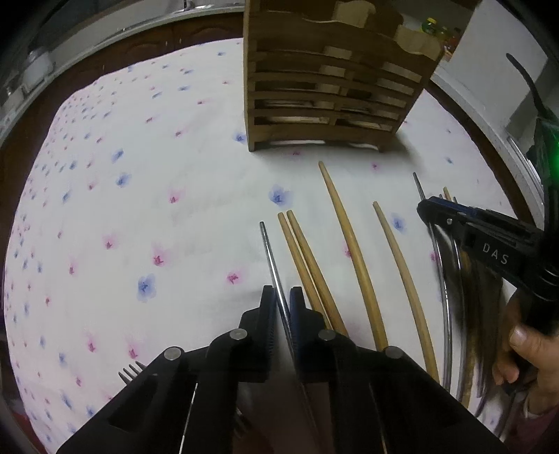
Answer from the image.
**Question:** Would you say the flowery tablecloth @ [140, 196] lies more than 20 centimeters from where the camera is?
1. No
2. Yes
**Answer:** 1. No

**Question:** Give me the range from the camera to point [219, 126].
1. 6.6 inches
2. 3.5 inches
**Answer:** 1. 6.6 inches

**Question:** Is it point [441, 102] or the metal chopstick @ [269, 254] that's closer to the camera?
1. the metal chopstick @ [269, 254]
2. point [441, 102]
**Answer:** 1. the metal chopstick @ [269, 254]

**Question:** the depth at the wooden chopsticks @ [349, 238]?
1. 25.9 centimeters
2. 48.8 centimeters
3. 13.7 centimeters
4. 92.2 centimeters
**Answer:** 3. 13.7 centimeters

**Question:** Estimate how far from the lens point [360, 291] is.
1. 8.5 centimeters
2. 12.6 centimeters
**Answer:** 2. 12.6 centimeters

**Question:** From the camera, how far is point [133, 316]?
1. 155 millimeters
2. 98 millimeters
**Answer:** 2. 98 millimeters

